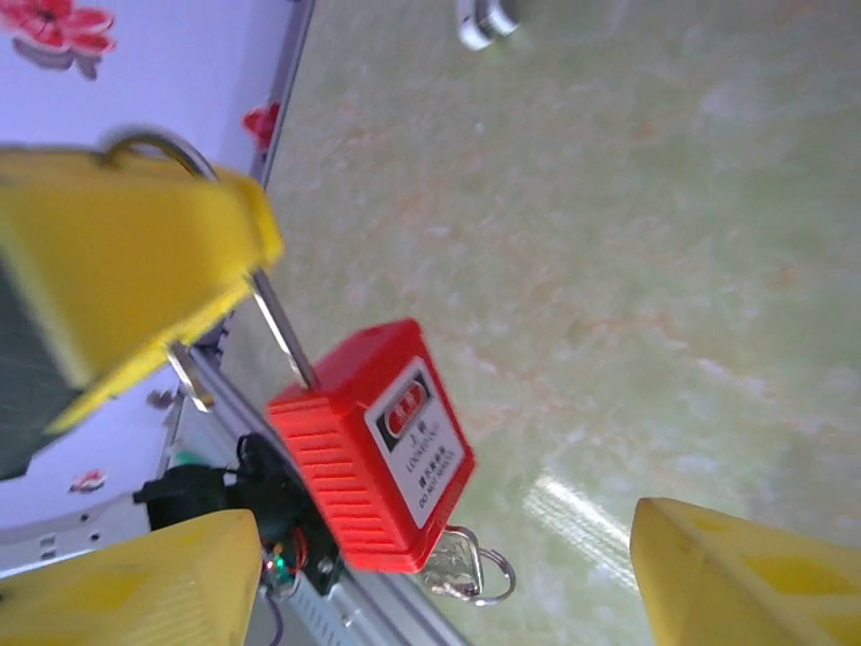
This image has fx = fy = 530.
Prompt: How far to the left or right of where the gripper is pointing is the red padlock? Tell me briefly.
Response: Probably 1.4 cm to the left.

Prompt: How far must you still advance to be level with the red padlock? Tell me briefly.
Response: Roughly 2.1 cm ahead of the tips.

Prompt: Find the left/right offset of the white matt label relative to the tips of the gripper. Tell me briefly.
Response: For the white matt label: 0.7 cm to the left.

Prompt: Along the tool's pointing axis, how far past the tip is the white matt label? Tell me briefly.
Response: 3.1 cm in the pointing direction.

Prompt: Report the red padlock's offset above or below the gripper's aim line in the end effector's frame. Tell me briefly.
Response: Approximately 0.4 cm up.

